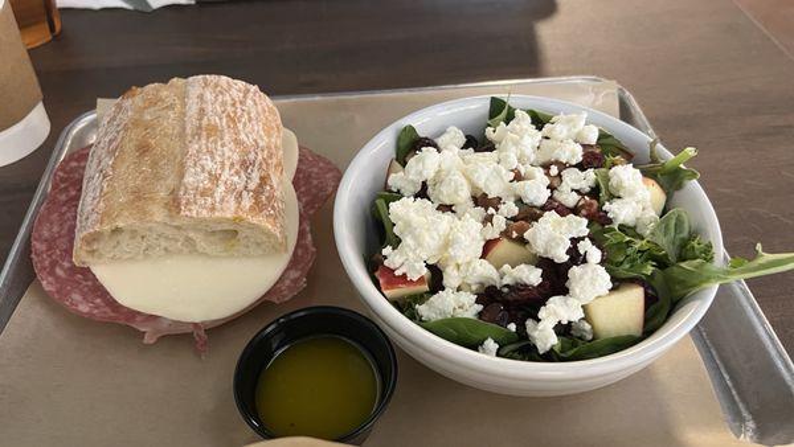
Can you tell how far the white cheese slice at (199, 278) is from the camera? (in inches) approximately 20.7 inches
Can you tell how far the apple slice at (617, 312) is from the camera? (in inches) approximately 18.3 inches
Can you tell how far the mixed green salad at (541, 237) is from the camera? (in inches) approximately 18.3 inches
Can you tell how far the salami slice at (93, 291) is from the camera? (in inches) approximately 21.2 inches
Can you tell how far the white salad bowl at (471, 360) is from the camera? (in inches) approximately 17.7 inches
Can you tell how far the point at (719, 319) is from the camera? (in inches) approximately 21.0 inches
